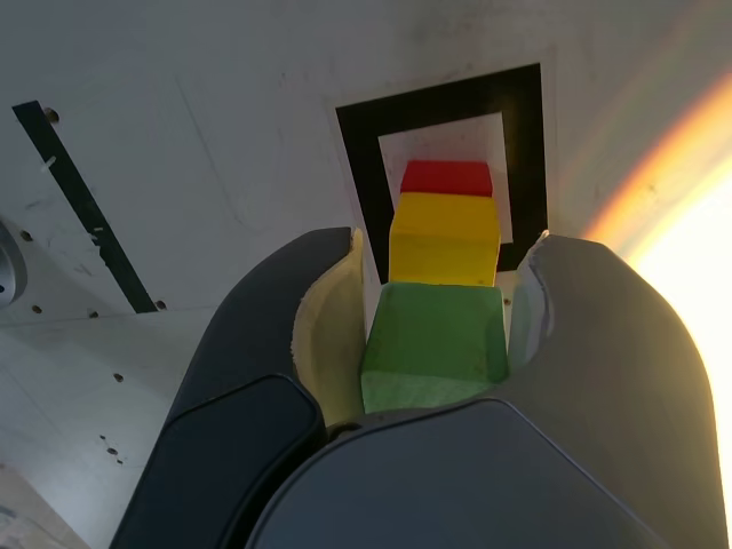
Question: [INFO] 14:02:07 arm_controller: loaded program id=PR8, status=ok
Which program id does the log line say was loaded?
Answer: The loaded program id is PR8.

Question: Tell me the distance from the camera to the yellow cube at (445, 240).
Answer: About 17 centimetres

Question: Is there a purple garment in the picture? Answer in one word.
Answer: No

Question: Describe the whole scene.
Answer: A dark gripper holds a green block between its two fingers, with a yellow block and a red block lined up beyond it. Behind them is a pale, scuffed surface with a black square outline and a straight black strip off to the left. Bright light glares in from the right side.

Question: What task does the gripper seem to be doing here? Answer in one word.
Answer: Stacking

Question: what is distance of the red cube at (446, 176) to the camera
Answer: About 21 centimetres

